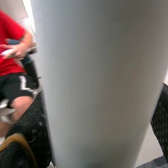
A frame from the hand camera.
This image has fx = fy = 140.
Input: Please determine how far apart the spot at (x=135, y=11) and the leg at pixel (x=108, y=80) are.
1. 8.0 centimetres
2. 1.9 centimetres
3. 16.3 centimetres
4. 3.9 centimetres
Output: 2
Input: Say which is nearer to the lens: the spot at (x=18, y=86) or the spot at (x=135, y=11).
1. the spot at (x=135, y=11)
2. the spot at (x=18, y=86)
Output: 1
Input: Is the spot at (x=138, y=96) out past 6 centimetres from the camera?
1. No
2. Yes
Output: 1
Input: does the leg at pixel (x=108, y=80) exceed 2.9 centimetres in distance from the camera
1. Yes
2. No
Output: 1
Input: What distance is the spot at (x=39, y=117) from the camera at?
1. 1.4 centimetres
2. 3.0 centimetres
3. 13.2 centimetres
4. 6.2 centimetres
Output: 4
Input: Give the depth of the spot at (x=5, y=86) relative to the camera.
1. 733.8 centimetres
2. 186.6 centimetres
3. 370.1 centimetres
4. 94.1 centimetres
Output: 4
